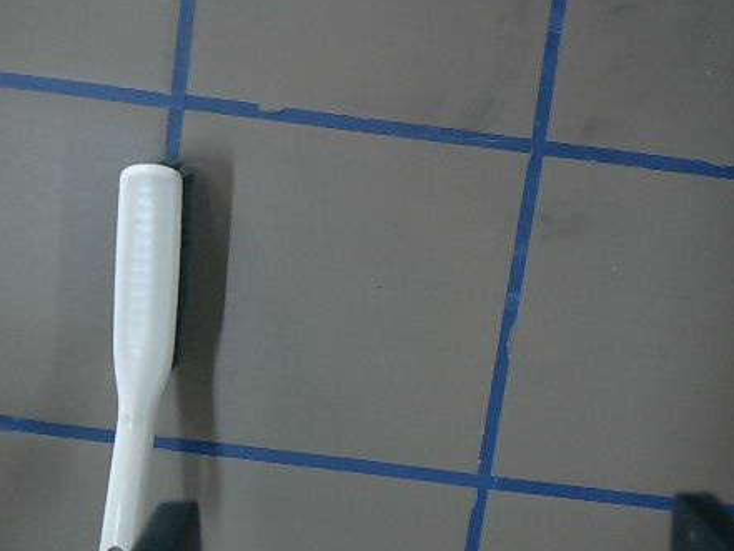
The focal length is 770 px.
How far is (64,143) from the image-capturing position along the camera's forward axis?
1.709ft

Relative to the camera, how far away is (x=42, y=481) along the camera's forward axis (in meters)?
0.562

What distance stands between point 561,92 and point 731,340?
210mm

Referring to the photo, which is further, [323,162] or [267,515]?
[267,515]

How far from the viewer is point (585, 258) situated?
0.532 meters

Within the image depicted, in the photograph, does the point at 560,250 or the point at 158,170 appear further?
the point at 560,250

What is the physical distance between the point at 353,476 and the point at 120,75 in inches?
12.61

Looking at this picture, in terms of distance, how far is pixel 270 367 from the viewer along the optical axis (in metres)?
0.547

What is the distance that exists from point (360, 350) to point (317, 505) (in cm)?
11.7

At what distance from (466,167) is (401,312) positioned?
0.359ft

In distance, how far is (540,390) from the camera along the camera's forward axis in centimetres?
54.7

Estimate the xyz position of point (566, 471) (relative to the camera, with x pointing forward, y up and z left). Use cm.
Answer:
(55.7, -13.9, -14.2)

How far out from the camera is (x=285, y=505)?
0.563m

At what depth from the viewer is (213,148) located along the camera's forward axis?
521 millimetres

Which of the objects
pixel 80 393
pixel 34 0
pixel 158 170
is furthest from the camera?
pixel 80 393

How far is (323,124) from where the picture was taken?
1.699ft

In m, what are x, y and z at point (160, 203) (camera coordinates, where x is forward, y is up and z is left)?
(0.474, 0.044, 0.126)

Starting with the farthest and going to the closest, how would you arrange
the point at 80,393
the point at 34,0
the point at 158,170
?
the point at 80,393 > the point at 34,0 > the point at 158,170

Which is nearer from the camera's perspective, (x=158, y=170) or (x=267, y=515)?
(x=158, y=170)

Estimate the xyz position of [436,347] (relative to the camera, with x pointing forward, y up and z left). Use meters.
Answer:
(0.543, -0.050, -0.049)

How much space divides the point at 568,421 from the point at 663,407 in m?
0.067

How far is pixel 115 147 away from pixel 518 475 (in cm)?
36.1

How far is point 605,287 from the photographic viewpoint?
535 millimetres
